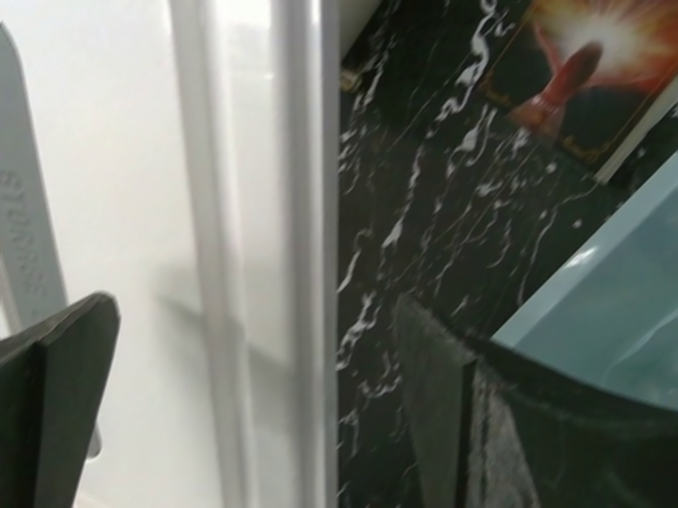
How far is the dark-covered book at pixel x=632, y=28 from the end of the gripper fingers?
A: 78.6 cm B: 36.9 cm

B: 36.9 cm

